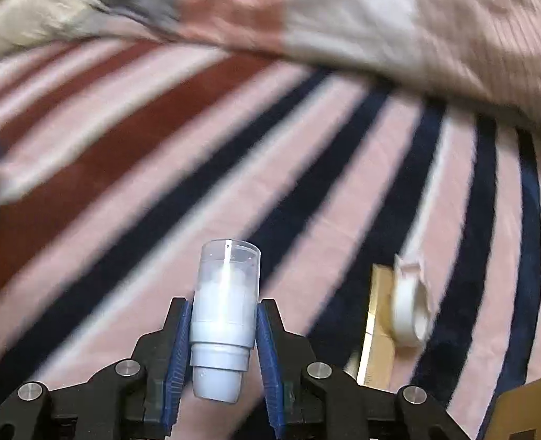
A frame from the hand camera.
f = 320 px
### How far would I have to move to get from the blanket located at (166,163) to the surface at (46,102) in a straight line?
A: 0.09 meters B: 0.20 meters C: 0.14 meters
B

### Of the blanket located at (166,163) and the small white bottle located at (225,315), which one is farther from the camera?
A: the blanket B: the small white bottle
A

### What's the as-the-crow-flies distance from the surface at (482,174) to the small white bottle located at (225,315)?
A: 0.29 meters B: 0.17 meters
A

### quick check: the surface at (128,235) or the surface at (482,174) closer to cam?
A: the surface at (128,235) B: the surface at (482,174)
A

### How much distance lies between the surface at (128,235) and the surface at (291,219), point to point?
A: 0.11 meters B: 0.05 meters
A

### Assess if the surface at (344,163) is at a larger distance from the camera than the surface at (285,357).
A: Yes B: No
A

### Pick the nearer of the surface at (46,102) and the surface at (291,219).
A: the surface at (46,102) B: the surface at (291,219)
B

